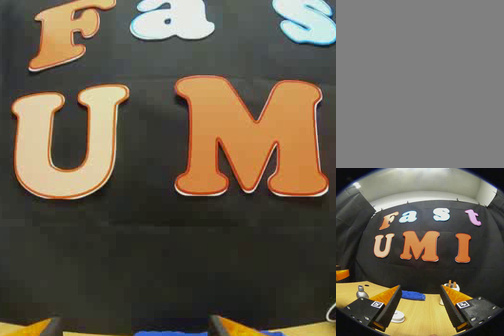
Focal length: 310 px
<question>Tell me how far into the scene the spot at pixel [302, 203] sits, measured from the camera. Report lengths in cm.</question>
<answer>Somewhere near 67.1 cm.</answer>
<question>What distance is the spot at pixel [43, 56] from the camera at in cm?</question>
<answer>I'd say 75.3 cm.</answer>
<question>how far away is the spot at pixel [88, 135] from the camera in this shot
Report lengths in cm.</question>
<answer>Maybe 69.0 cm.</answer>
<question>Check the photo: how much farther is the spot at pixel [159, 67] than the spot at pixel [149, 309] in cm?</question>
<answer>My estimate is 11.3 cm.</answer>
<question>What's the depth to the spot at pixel [185, 151] in cm?</question>
<answer>Maybe 67.8 cm.</answer>
